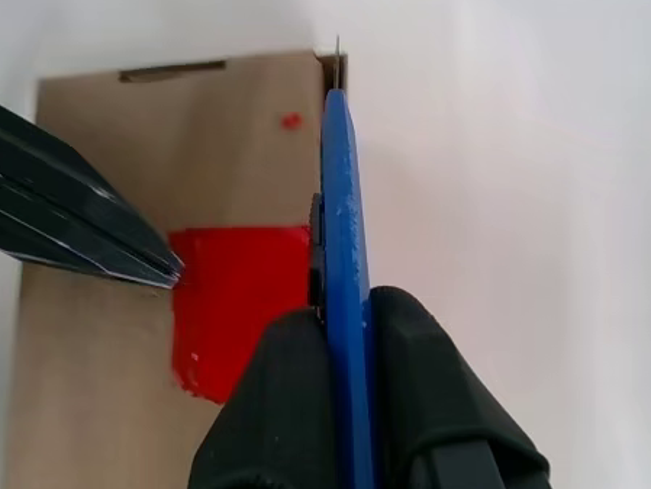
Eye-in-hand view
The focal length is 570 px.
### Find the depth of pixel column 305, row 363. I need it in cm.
Approximately 7.0 centimeters

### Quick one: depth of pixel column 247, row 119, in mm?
Approximately 162 millimeters

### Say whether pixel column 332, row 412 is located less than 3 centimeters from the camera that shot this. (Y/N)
N

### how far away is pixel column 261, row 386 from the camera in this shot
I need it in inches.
Approximately 2.6 inches

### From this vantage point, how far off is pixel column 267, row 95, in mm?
Approximately 163 millimeters

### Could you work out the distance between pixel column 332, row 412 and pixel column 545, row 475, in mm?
Approximately 24 millimeters

